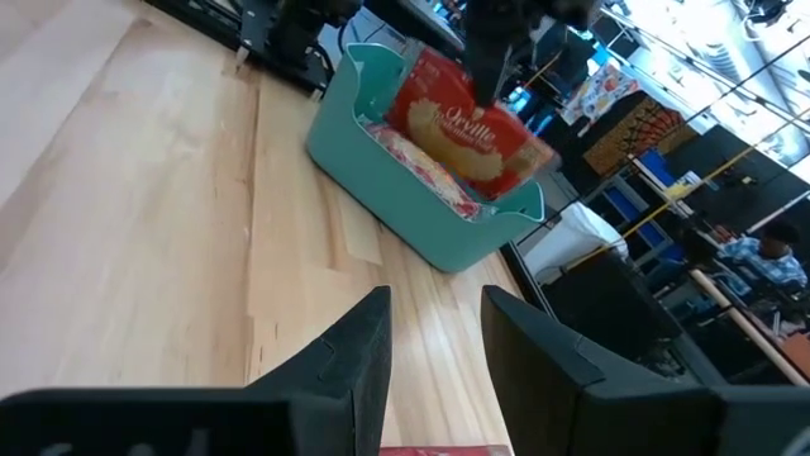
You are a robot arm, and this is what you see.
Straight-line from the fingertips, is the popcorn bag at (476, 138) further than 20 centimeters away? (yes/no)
yes
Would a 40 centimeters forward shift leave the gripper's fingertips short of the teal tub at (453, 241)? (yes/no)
no
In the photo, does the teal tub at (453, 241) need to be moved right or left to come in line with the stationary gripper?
left
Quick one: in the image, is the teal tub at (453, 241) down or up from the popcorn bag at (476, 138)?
down
